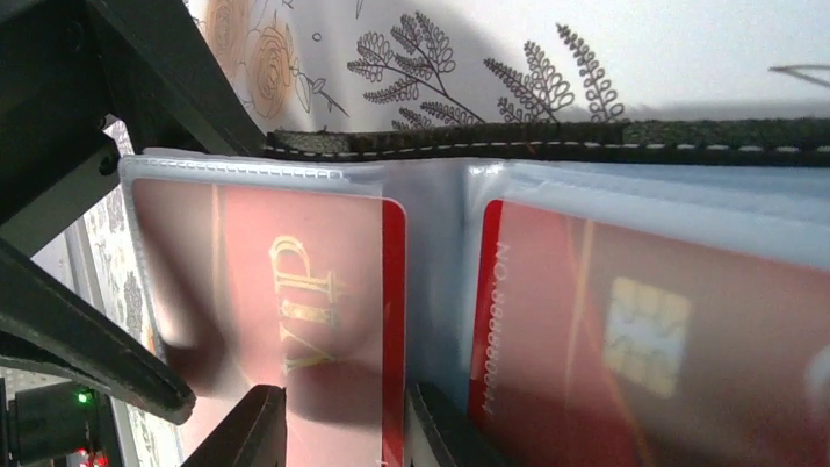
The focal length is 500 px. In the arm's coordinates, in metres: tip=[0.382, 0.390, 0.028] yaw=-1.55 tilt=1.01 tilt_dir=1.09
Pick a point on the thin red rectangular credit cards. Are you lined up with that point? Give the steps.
Thin red rectangular credit cards: at (661, 332)
Going straight down, the gripper lands at: (351, 409)
Gap right in the picture ~ 0.051 m
Gap up in the picture ~ 0.023 m
Picture right, in the arm's axes = (cos(yaw), sin(yaw)) = (cos(-1.55), sin(-1.55)) = (0.021, -1.000)
Picture up, in the arm's axes = (-sin(yaw), cos(yaw)) = (1.000, 0.021)
Move = gap right * picture right + gap up * picture up = 0.051 * (0.021, -1.000) + 0.023 * (1.000, 0.021) = (0.024, -0.051) m
Goal = tip + move = (0.382, 0.390) + (0.024, -0.051) = (0.406, 0.339) m
Length of the move = sqrt(0.024**2 + (-0.051)**2) = 0.056 m
Lined up (within 0.02 m)? 0.056 >= 0.02, so no
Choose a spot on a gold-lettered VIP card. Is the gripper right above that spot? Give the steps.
Gold-lettered VIP card: at (300, 299)
Going straight down, the gripper lands at: (351, 409)
Gap right in the picture ~ -0.001 m
Gap up in the picture ~ 0.023 m
Picture right, in the arm's axes = (cos(yaw), sin(yaw)) = (cos(-1.55), sin(-1.55)) = (0.021, -1.000)
Picture up, in the arm's axes = (-sin(yaw), cos(yaw)) = (1.000, 0.021)
Move = gap right * picture right + gap up * picture up = -0.001 * (0.021, -1.000) + 0.023 * (1.000, 0.021) = (0.023, 0.001) m
Goal = tip + move = (0.382, 0.390) + (0.023, 0.001) = (0.405, 0.391) m
Length of the move = sqrt(0.023**2 + 0.001**2) = 0.023 m
Lined up (within 0.02 m)? 0.023 >= 0.02, so no
